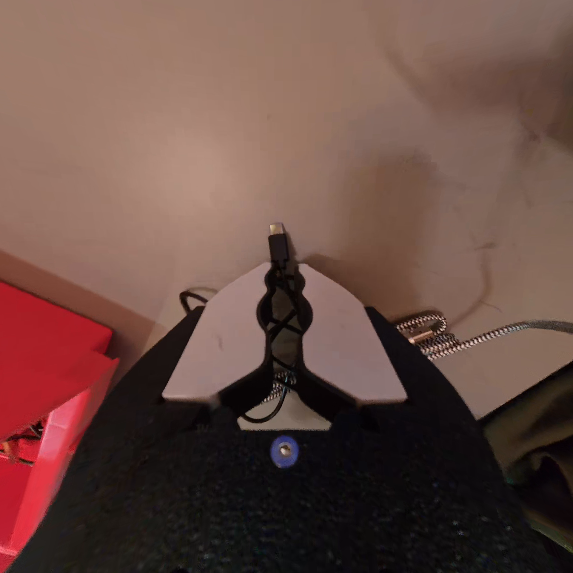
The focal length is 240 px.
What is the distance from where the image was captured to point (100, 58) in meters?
0.114

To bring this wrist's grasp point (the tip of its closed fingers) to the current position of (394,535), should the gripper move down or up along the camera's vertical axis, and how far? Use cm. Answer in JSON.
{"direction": "down", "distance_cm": 5.1}

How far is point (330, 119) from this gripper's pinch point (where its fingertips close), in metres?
0.081

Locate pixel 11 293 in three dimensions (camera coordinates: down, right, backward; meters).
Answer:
(0.004, -0.171, -0.149)

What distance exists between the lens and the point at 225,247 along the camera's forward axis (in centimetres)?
14.9

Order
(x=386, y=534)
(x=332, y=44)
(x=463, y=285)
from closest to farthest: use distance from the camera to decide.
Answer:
(x=386, y=534) < (x=332, y=44) < (x=463, y=285)

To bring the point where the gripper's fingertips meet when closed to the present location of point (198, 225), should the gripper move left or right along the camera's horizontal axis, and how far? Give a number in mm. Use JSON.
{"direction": "left", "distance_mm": 52}

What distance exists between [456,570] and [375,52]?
0.564 feet

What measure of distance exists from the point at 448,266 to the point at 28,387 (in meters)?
0.233

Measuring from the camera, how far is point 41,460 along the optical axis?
0.147m

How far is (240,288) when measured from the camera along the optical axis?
105mm

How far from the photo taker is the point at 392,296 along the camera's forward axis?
0.161m

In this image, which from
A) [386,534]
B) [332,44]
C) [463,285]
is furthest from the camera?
[463,285]

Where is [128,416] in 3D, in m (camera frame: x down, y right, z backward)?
(0.032, -0.039, -0.059)

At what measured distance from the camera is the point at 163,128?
0.410 feet

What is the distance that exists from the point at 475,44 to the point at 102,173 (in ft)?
0.648

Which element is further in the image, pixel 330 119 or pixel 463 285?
pixel 463 285

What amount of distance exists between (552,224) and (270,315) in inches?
6.91

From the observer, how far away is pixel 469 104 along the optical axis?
120mm

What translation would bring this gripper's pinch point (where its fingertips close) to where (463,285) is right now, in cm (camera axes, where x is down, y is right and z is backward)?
(1.0, 11.6, -1.4)

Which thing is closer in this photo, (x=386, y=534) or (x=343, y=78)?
(x=386, y=534)

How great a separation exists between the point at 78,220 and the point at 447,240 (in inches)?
8.73

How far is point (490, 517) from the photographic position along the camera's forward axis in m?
0.043

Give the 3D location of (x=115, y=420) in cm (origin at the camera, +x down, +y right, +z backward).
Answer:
(3.2, -4.1, -5.8)

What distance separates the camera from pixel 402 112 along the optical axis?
12.2 cm

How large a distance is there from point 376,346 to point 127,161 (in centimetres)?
15.4

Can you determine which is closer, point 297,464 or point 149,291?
point 297,464
